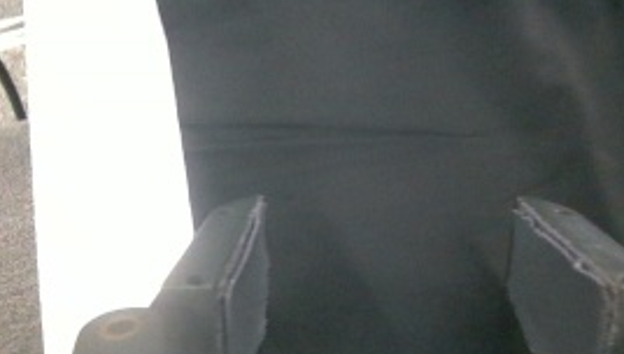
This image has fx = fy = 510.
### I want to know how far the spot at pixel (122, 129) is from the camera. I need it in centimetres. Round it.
15

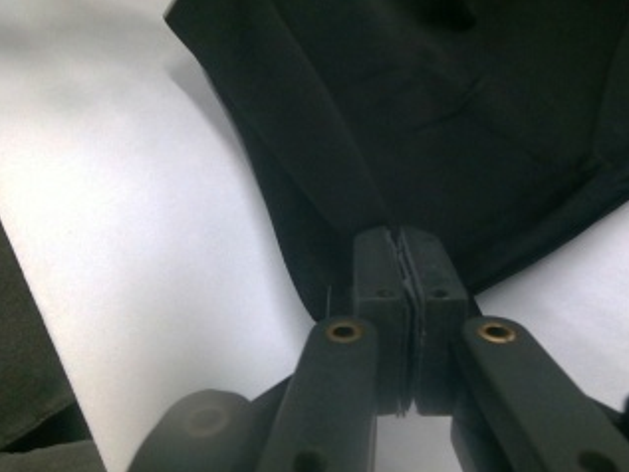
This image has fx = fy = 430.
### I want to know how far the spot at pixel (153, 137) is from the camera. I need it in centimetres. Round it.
20

